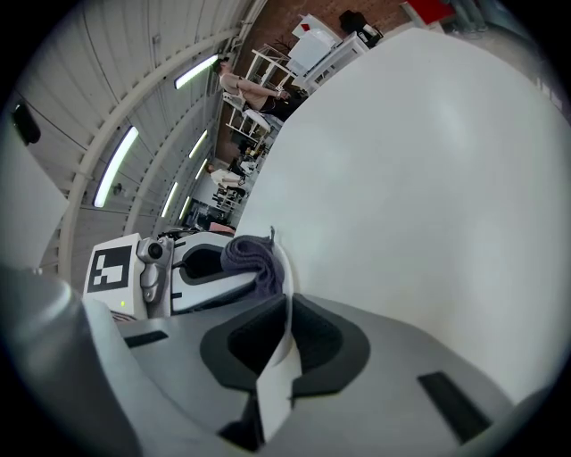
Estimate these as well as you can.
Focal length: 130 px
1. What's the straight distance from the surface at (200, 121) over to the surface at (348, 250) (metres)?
about 5.675 metres
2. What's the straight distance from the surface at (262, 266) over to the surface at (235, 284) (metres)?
about 0.034 metres
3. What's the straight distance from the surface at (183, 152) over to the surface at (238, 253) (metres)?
about 5.477 metres
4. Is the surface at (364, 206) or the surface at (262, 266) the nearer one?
the surface at (364, 206)
